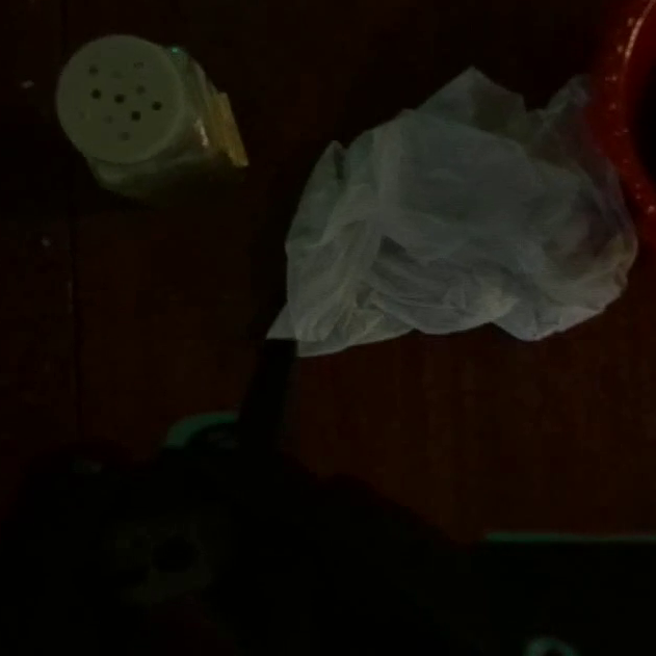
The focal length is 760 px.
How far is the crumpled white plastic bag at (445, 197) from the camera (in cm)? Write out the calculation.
True size ~ 10.7 cm
Endpoints: (438, 91), (455, 331)
Size in the image = sqrt((455 - 438)**2 + (331 - 91)**2) = 241 px
Distance = focal length * true size / size in the image = 760 * 10.7 / 241 = 33.7 cm
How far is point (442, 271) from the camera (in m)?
0.338
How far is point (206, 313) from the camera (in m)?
0.347
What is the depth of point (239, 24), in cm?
34.2
